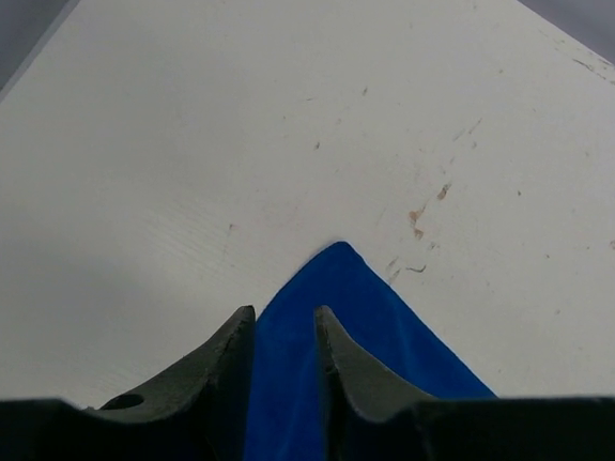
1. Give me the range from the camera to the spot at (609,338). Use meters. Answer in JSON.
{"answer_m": 0.338}
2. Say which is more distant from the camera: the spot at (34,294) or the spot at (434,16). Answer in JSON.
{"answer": "spot at (434,16)"}
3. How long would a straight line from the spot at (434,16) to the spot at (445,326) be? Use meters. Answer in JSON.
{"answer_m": 0.260}
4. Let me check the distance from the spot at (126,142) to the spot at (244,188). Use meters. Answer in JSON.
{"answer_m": 0.088}
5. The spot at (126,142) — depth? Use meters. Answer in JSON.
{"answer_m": 0.294}
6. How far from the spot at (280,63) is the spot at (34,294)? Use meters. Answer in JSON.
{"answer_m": 0.239}
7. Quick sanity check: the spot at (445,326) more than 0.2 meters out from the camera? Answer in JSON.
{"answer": true}
